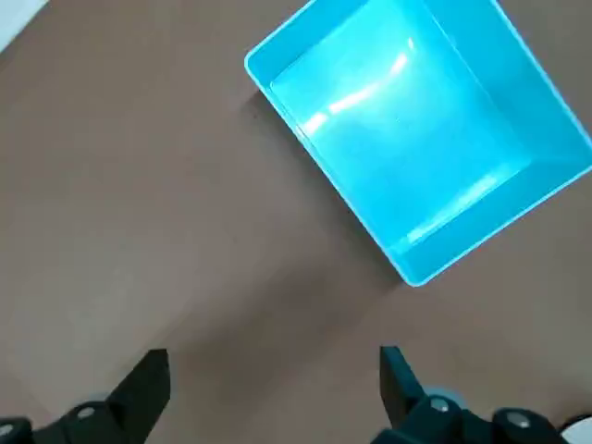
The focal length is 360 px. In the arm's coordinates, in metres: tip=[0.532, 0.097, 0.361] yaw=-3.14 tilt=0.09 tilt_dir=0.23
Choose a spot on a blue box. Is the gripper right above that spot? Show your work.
Blue box: pixel (416, 130)
Spot straight below the gripper: (314, 227)
Gap right in the picture ≈ 0.137 m
Gap up in the picture ≈ 0.132 m
Picture right, in the arm's axes = (cos(yaw), sin(yaw)) = (cos(-3.14), sin(-3.14)) = (-1.000, -0.002)
Picture up, in the arm's axes = (-sin(yaw), cos(yaw)) = (0.002, -1.000)
Move = gap right × picture right + gap up × picture up = 0.137 × (-1.000, -0.002) + 0.132 × (0.002, -1.000) = (-0.137, -0.132) m
New position = tip + move = (0.532, 0.097) + (-0.137, -0.132) = (0.395, -0.035) m
Distance to move = √((-0.137)² + (-0.132)²) = 0.190 m
Lined up (within 0.02 m)? 0.190 ≥ 0.02, so no
